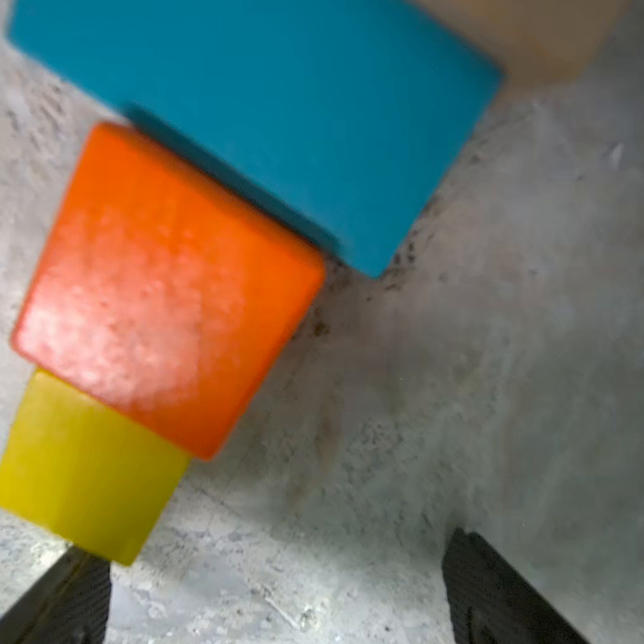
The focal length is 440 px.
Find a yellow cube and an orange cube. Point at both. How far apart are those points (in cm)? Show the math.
Yellow cube: at (89, 473), depth ~ 7.3 cm
Orange cube: at (176, 285), depth ~ 5.5 cm
Offset in the image plane ~ 3.3 cm
Depth offset = 7.3 - 5.5 = 1.8 cm
Straight-line distance = sqrt(offset in the image plane**2 + depth offset**2) = sqrt(3.3**2 + 1.8**2) = 3.8 cm
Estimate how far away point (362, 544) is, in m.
0.098
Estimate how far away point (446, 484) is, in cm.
9.3
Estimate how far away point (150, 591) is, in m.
0.103
